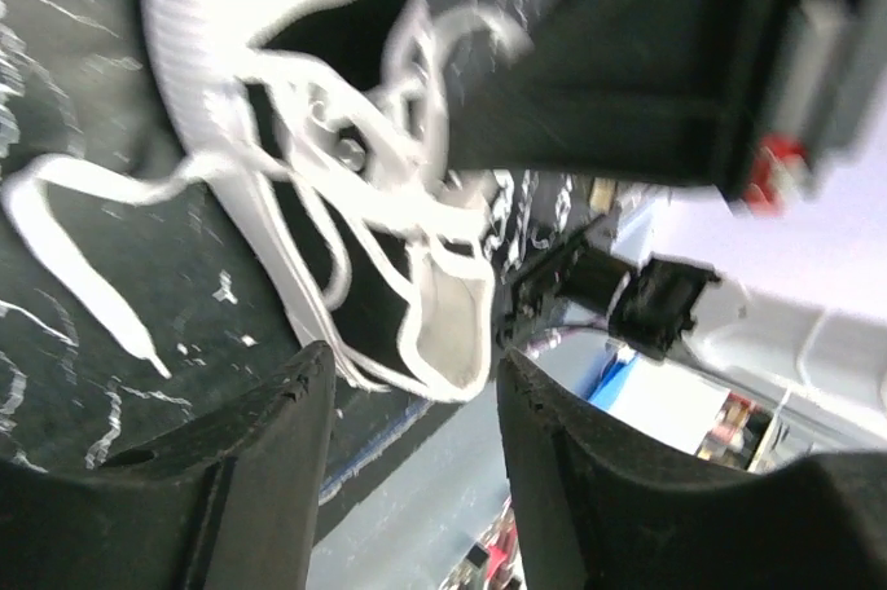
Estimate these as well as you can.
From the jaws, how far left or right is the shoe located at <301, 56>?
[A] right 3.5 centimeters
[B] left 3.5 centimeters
[B]
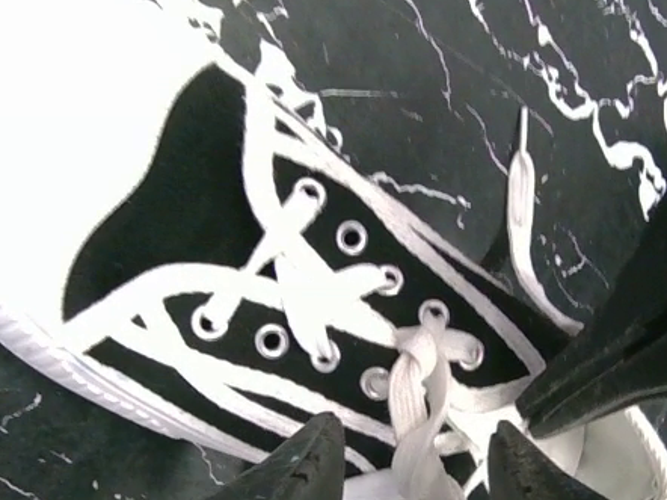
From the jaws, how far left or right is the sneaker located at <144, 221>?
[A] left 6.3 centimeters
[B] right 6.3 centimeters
[A]
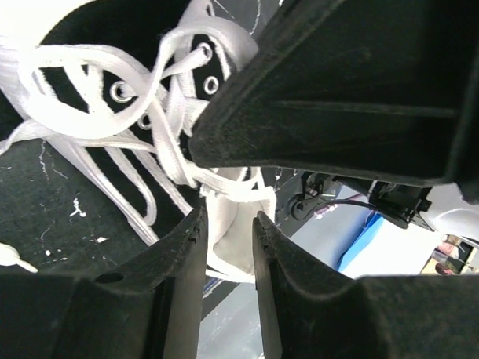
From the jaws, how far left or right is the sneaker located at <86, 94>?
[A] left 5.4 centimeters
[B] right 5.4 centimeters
[A]
